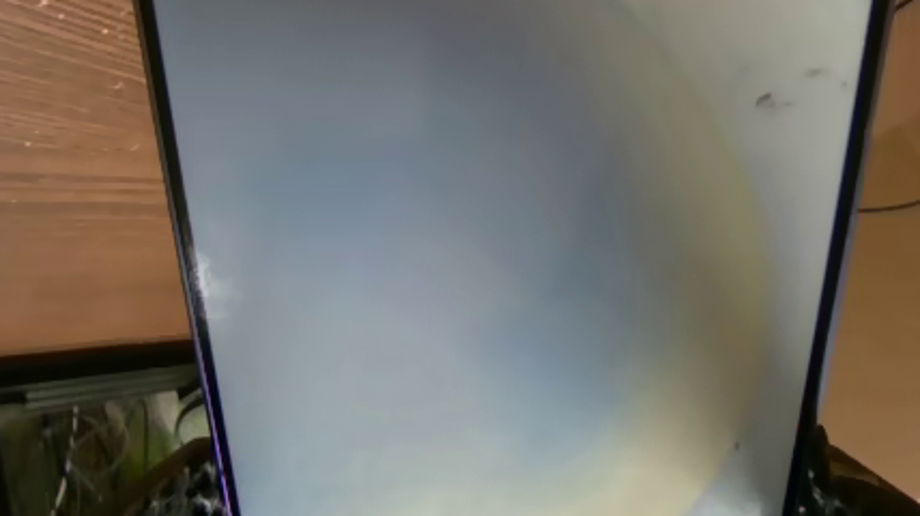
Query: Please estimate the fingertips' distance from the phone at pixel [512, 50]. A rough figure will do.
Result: Roughly 2 in
